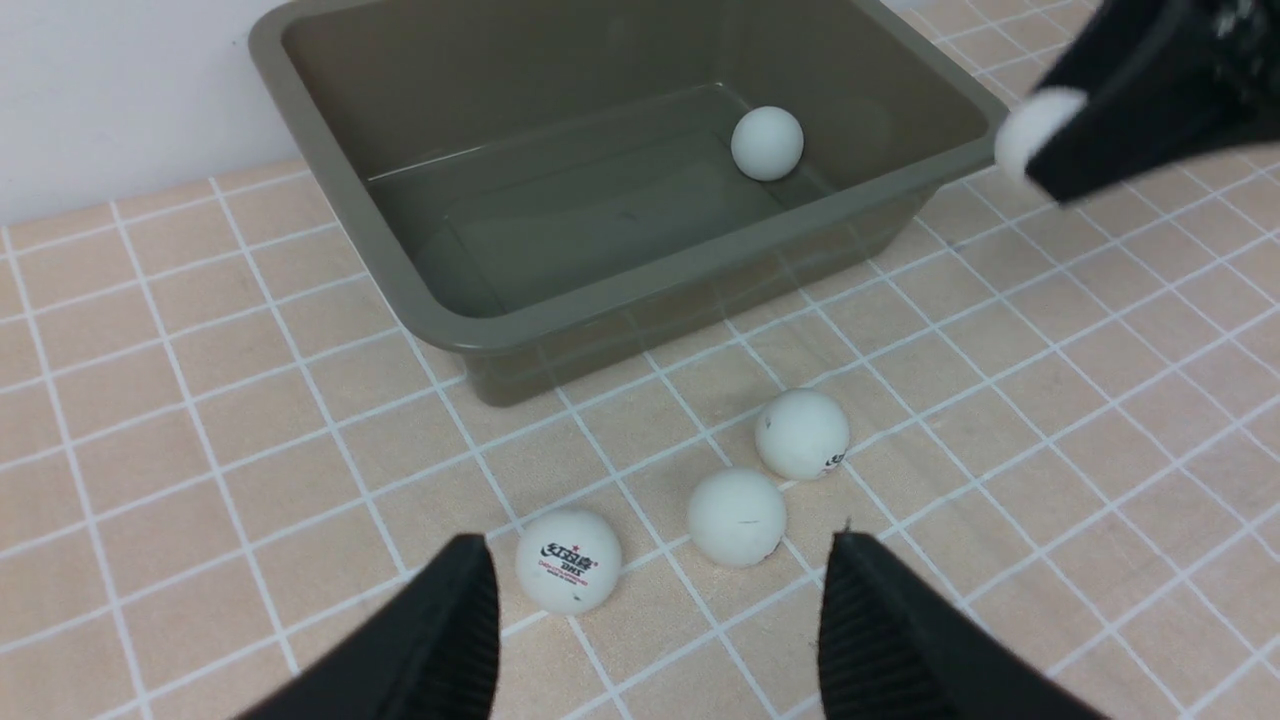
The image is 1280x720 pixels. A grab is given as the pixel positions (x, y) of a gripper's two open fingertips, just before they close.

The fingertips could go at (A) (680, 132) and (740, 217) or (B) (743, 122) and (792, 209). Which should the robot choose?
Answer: B

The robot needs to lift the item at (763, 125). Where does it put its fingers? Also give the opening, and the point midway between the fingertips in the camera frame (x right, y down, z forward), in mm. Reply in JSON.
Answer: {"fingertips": [[723, 122], [807, 206]], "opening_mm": 84, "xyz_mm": [70, -121, 526]}

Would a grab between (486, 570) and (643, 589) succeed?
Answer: Yes

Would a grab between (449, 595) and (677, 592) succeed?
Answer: Yes

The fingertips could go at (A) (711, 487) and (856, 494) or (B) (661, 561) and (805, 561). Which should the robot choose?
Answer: B

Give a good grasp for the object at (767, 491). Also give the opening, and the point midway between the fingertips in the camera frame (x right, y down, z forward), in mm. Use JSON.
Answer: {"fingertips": [[659, 504], [800, 564]], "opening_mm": 60, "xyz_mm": [34, 65, 362]}

